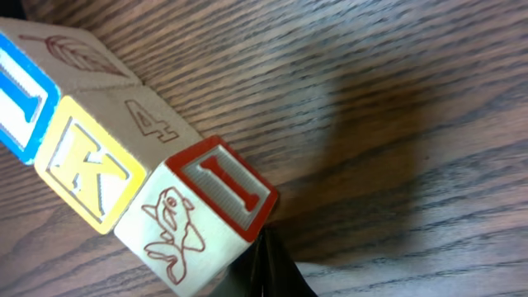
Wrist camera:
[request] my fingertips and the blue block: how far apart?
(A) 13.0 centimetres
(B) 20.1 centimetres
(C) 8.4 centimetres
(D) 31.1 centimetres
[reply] (C)
